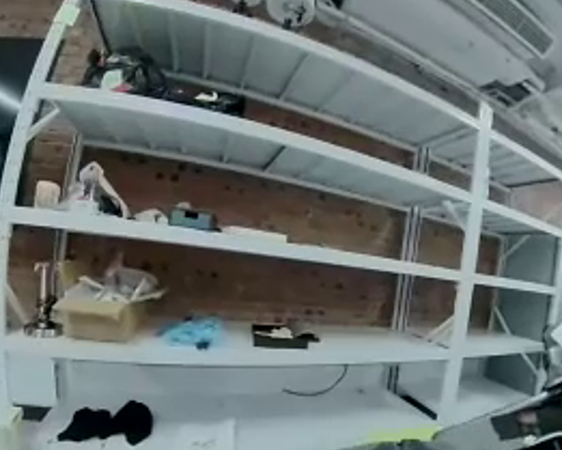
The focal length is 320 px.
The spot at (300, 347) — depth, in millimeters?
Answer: 1275 millimeters
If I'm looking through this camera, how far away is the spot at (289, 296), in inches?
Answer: 74.4 inches
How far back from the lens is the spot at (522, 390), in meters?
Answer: 1.718 meters
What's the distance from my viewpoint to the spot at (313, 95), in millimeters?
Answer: 1773 millimeters
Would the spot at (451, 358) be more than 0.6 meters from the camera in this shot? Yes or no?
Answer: yes
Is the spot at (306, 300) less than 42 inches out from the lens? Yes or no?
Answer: no
